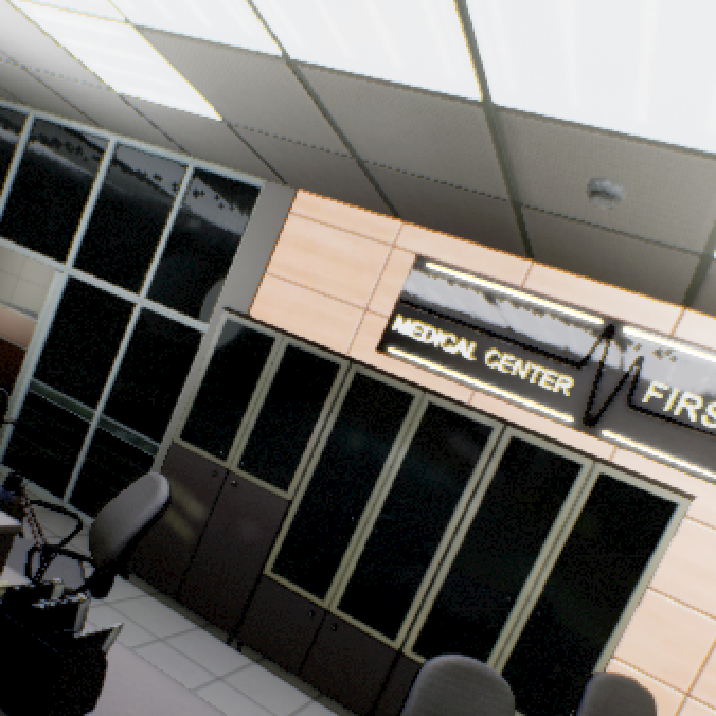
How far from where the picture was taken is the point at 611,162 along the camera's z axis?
3.11m

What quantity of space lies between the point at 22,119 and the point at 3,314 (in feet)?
13.5

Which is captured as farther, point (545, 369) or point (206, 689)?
point (545, 369)

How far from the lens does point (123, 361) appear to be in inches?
235

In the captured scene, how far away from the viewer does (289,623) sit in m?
4.37

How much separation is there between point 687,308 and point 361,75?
256 cm

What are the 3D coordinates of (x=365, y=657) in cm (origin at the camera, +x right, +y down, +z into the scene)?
(5, 196, 416)

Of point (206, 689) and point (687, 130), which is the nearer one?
point (687, 130)

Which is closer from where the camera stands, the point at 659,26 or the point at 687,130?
the point at 659,26

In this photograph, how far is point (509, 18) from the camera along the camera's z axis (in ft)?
8.12

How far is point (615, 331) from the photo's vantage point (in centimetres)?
461

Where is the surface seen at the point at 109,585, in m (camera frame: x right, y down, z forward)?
(-1.31, 1.20, 3.33)

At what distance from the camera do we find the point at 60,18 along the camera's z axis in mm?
4162

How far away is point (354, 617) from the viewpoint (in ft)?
13.9

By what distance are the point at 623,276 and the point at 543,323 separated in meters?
0.58

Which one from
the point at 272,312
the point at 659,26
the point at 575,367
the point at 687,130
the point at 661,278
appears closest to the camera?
the point at 659,26

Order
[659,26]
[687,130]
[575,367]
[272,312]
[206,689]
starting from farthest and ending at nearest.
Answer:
[272,312], [575,367], [206,689], [687,130], [659,26]

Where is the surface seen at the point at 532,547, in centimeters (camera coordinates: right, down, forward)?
(104, 116, 401)

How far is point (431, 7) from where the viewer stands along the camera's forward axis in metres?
2.60

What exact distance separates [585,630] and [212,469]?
269 cm

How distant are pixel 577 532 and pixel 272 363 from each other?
2.30m

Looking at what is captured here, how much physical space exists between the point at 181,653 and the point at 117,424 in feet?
7.86

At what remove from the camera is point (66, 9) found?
404 centimetres
